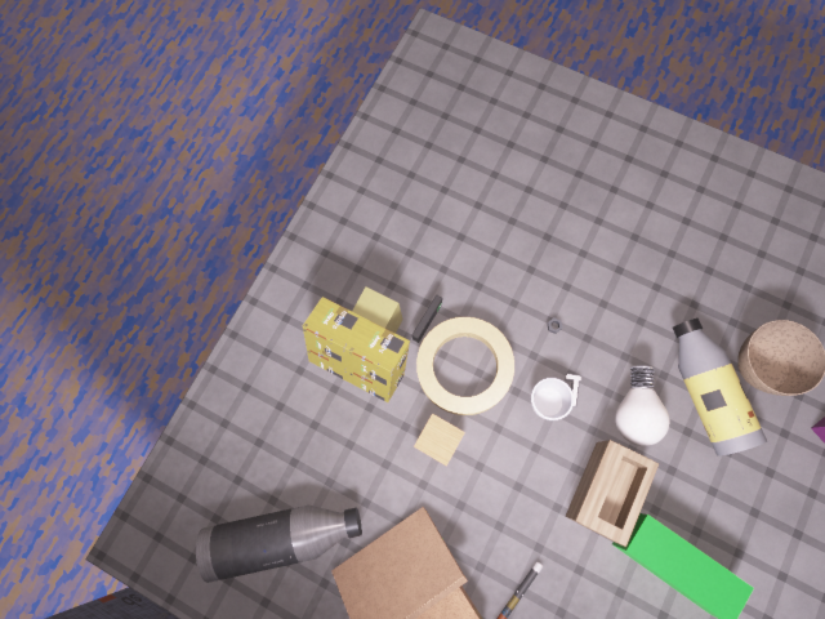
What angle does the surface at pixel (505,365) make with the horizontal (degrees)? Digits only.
0
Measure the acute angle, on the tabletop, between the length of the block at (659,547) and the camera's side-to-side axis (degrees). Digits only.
35
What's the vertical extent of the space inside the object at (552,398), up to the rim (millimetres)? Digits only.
31
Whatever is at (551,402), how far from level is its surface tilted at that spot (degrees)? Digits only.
0
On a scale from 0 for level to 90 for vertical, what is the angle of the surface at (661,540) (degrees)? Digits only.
0
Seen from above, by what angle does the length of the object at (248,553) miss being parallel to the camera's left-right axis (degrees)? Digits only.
12
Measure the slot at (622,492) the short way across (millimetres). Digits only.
27
